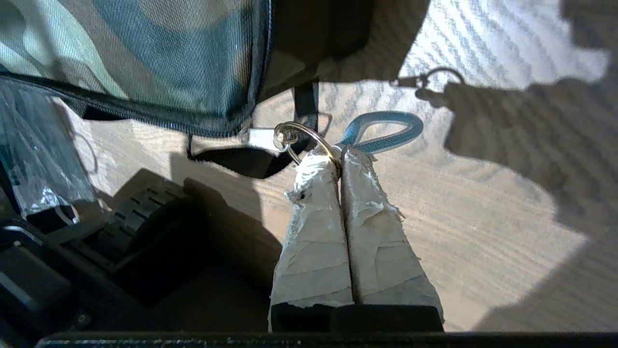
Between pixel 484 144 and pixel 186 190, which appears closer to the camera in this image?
pixel 484 144

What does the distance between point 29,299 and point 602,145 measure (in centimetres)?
48.0

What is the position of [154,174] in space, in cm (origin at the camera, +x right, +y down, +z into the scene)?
(-25.8, -0.2, 51.2)

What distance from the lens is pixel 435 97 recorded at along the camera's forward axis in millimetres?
243

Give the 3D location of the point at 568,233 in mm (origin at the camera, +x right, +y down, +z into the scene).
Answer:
(204, 46, 242)

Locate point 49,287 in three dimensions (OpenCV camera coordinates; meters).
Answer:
(-0.249, 0.108, 0.294)

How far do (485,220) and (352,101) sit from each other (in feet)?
0.515

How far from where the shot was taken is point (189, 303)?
0.377m

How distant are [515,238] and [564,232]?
0.112ft

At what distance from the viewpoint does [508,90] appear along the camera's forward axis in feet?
0.714

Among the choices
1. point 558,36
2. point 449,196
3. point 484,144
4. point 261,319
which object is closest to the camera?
point 558,36

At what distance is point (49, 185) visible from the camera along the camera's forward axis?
623mm

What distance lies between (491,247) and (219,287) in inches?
13.08

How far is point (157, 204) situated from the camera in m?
0.402

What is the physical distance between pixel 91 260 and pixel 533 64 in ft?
1.523

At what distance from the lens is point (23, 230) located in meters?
0.358

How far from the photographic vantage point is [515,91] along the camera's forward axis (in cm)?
21.6

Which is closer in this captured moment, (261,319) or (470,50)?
(470,50)

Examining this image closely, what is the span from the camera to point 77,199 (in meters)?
0.662

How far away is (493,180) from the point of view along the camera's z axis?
251 mm

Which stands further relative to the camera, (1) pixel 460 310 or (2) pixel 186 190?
(2) pixel 186 190

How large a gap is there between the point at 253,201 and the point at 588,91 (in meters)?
0.346

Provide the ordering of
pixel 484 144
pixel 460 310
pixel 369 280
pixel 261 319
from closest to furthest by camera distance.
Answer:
pixel 369 280 < pixel 484 144 < pixel 460 310 < pixel 261 319
